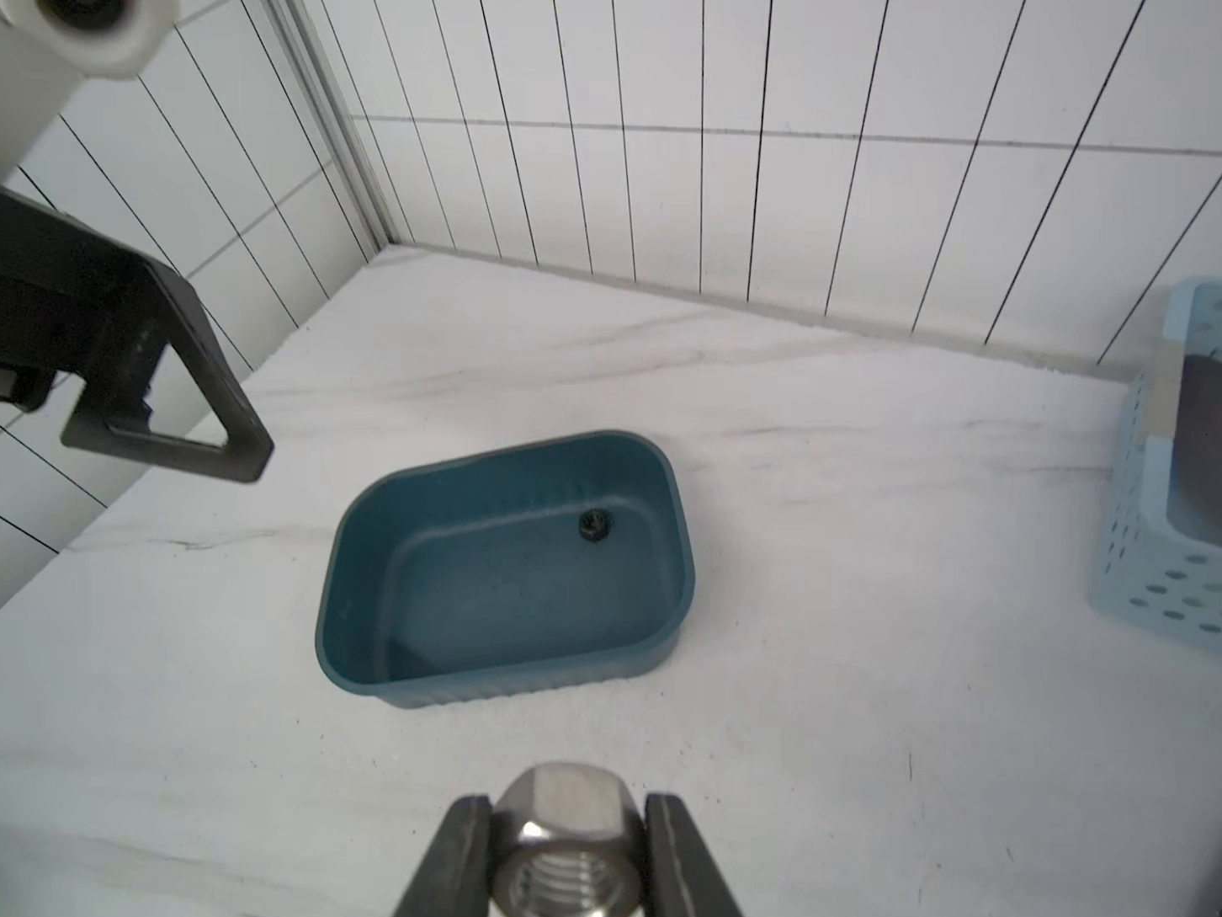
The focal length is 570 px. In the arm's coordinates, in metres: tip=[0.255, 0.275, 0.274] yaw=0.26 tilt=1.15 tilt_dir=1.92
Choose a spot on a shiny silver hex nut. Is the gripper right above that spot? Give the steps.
Shiny silver hex nut: pixel (561, 874)
Where the gripper would land: (571, 828)
Gap right in the picture ~ -0.002 m
Gap up in the picture ~ -0.006 m
Picture right, in the arm's axes = (cos(yaw), sin(yaw)) = (cos(0.26), sin(0.26)) = (0.966, 0.257)
Picture up, in the arm's axes = (-sin(yaw), cos(yaw)) = (-0.257, 0.966)
Move = gap right * picture right + gap up * picture up = -0.002 * (0.966, 0.257) + (-0.006) * (-0.257, 0.966) = (0.000, -0.006) m
New position = tip + move = (0.255, 0.275) + (0.000, -0.006) = (0.255, 0.269) m
Distance to move = sqrt(0.000**2 + (-0.006)**2) = 0.006 m
Lined up (within 0.02 m)? 0.006 < 0.02, so yes
